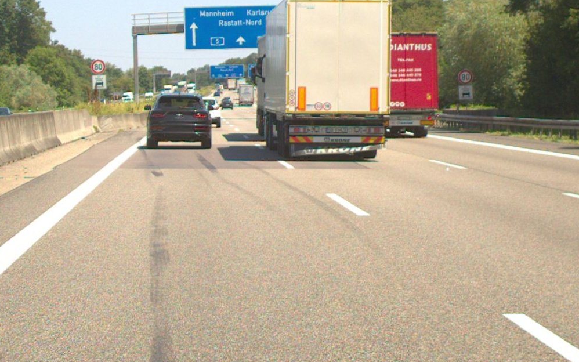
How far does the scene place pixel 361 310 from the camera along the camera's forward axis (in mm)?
14337

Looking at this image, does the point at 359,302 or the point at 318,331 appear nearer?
the point at 318,331

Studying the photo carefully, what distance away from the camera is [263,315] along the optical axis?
46.4 ft

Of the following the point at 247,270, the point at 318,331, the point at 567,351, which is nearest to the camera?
the point at 567,351

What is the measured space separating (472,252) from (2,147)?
2525 centimetres

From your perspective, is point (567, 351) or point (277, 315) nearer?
point (567, 351)

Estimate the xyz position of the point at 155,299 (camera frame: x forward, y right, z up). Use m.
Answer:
(15.10, -1.02, -0.89)

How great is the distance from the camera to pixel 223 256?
63.1 ft

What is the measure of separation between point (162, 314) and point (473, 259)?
5.45 meters

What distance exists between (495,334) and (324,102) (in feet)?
113

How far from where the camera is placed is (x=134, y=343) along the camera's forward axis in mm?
12400

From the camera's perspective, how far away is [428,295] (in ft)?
50.7

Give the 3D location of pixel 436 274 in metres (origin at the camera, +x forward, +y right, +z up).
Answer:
(17.34, 1.27, -0.80)

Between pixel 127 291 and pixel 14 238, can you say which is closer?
pixel 127 291

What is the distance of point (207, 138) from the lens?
5977cm

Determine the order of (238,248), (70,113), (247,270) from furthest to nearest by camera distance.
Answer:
(70,113) > (238,248) > (247,270)

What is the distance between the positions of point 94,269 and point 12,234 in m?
4.66

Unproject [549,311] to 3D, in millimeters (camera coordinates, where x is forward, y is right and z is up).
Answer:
(14333, 1857, -926)

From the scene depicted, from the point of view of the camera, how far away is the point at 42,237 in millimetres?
21145

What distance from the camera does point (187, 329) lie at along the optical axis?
13134 mm

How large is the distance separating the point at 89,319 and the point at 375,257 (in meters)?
5.77

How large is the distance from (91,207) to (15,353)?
15.6m

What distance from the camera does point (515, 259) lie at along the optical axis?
18.9 meters
